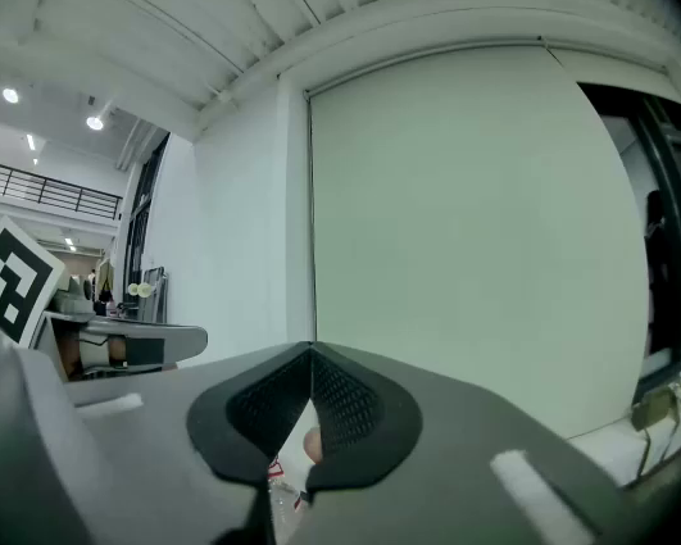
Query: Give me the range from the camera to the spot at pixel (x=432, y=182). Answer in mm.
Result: 702
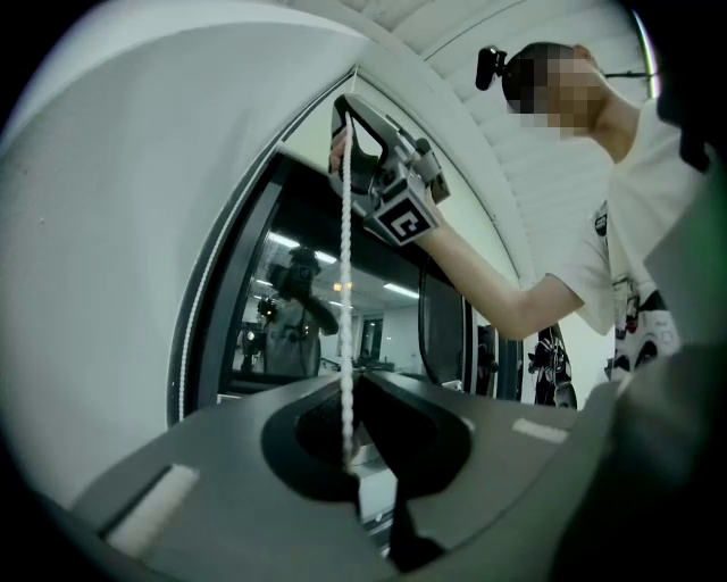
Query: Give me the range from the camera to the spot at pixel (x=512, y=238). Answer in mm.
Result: 1546
